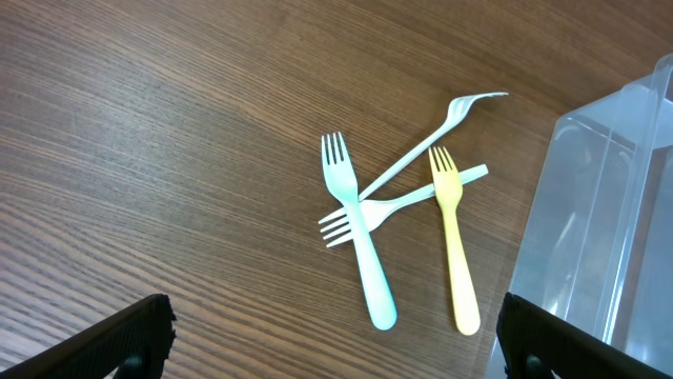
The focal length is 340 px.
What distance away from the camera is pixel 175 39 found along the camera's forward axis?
26.2cm

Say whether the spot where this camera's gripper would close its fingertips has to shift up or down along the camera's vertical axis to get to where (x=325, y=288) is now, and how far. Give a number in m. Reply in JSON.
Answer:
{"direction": "down", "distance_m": 0.042}

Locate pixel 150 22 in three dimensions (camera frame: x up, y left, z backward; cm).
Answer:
(12.9, 14.3, -26.0)

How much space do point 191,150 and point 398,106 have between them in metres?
0.17

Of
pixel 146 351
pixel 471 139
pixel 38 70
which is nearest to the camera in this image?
pixel 146 351

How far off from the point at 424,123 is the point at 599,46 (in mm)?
231

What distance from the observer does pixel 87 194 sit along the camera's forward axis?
236 mm

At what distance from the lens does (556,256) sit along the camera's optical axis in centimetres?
31.3

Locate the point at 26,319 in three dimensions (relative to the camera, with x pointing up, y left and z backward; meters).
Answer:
(-0.084, 0.201, -0.219)

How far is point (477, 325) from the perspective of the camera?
0.916 feet

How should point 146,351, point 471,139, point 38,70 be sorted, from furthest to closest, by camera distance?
point 471,139
point 38,70
point 146,351

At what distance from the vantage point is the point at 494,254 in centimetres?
29.9

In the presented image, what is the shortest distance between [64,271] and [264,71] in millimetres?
201

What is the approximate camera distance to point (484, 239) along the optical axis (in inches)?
11.77

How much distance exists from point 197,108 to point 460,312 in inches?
10.39

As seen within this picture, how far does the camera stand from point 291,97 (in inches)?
10.90

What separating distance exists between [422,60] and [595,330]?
0.24 m

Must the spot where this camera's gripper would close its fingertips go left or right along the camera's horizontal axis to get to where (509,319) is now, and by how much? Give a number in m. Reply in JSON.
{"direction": "right", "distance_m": 0.047}

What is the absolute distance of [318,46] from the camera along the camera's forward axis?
11.32 inches

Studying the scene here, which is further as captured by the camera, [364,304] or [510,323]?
[364,304]

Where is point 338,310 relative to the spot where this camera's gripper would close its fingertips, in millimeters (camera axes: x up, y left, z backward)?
(-59, -2, -168)

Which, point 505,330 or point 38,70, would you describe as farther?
point 38,70

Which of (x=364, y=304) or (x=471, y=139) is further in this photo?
(x=471, y=139)

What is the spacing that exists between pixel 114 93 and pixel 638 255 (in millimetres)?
485

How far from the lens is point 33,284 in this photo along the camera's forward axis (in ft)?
0.73

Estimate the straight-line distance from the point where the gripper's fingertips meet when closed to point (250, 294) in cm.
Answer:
17.3

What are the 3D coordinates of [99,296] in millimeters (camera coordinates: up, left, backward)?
(-72, 161, -229)
